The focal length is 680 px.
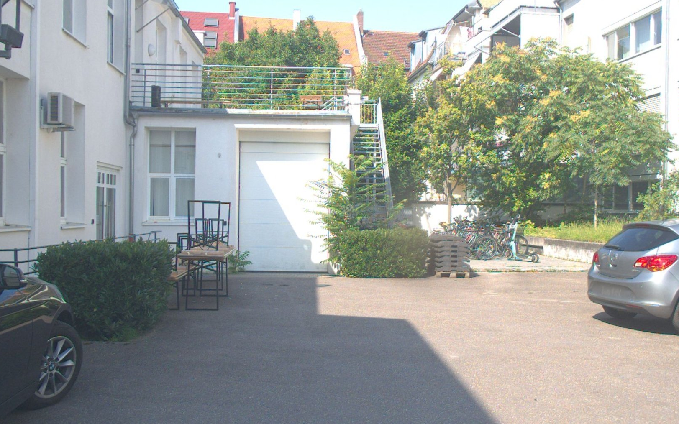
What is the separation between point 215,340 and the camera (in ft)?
24.9

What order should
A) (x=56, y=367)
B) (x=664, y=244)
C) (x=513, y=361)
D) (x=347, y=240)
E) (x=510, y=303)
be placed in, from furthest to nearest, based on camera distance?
(x=347, y=240)
(x=510, y=303)
(x=664, y=244)
(x=513, y=361)
(x=56, y=367)

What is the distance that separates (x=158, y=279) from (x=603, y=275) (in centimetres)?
606

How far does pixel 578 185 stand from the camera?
2492cm

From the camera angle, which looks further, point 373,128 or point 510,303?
point 373,128

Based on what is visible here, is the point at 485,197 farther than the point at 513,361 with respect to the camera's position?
Yes

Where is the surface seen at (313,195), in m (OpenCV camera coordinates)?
(-0.70, -0.42, 18.37)

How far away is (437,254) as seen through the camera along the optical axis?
654 inches

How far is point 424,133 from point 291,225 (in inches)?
339

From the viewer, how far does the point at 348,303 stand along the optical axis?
36.4ft

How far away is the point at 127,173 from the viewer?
57.1 ft

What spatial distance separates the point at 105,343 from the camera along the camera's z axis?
7.39 metres

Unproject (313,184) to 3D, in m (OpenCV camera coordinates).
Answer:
(-0.71, -0.72, 18.30)

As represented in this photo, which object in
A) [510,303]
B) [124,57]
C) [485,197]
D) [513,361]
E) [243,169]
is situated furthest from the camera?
[485,197]

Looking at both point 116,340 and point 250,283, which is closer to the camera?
point 116,340

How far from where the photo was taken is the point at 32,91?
11.5 m

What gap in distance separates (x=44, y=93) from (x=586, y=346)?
9807 millimetres

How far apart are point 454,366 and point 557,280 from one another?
32.3ft

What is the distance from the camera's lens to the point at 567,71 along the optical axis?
81.8 ft

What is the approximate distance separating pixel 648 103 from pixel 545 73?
4.71 m

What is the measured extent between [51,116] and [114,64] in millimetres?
5541

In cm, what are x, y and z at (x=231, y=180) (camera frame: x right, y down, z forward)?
(-279, -79, 1756)

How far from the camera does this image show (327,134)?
18275 mm
